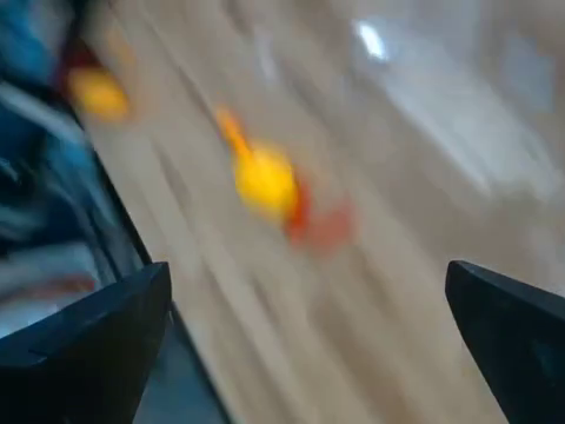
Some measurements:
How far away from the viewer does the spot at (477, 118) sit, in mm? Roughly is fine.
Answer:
273 millimeters.
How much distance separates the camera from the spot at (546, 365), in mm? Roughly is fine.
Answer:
73 millimeters.
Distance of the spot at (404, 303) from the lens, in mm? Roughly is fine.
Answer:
320 millimeters.
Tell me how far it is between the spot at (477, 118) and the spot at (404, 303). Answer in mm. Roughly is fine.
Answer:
155 millimeters.
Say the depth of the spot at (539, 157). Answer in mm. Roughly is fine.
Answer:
253 millimeters.
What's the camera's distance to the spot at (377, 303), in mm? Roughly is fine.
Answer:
335 millimeters.
